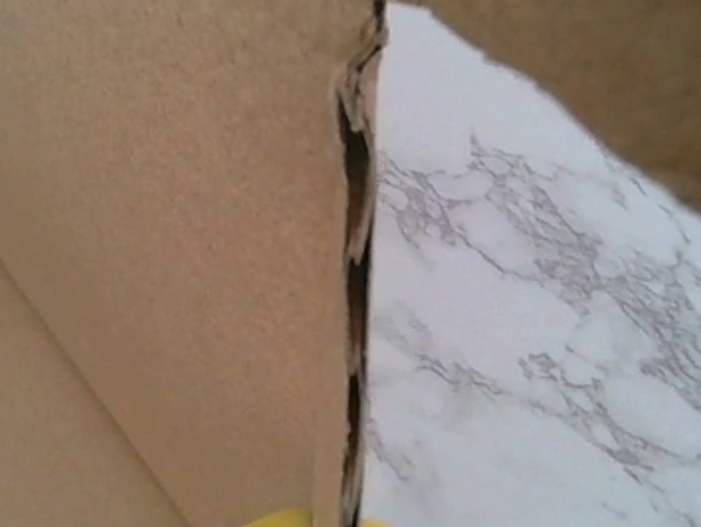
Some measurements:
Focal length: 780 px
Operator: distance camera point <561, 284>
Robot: 29.0 centimetres
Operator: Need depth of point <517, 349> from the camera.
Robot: 27.6 centimetres
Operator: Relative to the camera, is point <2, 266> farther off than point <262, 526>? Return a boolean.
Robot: True
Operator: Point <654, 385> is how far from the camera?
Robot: 26.9 centimetres
